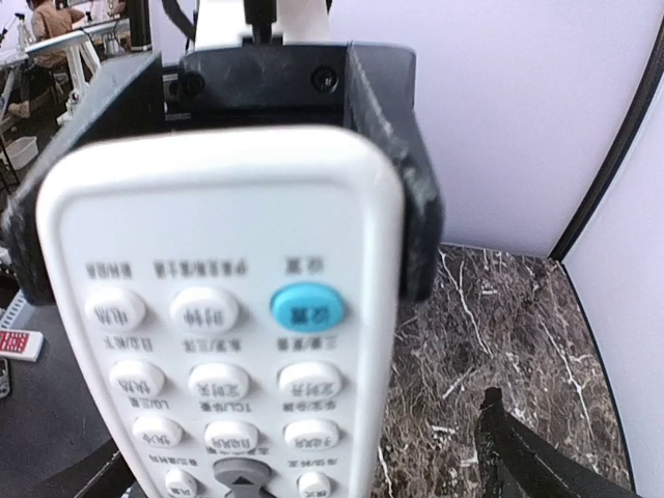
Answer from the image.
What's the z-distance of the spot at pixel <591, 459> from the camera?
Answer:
0.413 metres.
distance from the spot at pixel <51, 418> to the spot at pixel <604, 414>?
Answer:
0.950 metres.
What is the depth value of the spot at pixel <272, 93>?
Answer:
0.100 metres.
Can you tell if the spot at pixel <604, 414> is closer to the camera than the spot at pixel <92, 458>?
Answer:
No.
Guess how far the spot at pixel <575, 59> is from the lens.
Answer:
0.495 metres.
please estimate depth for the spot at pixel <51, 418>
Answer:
0.391 metres.
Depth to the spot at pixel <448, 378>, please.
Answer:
0.531 metres.
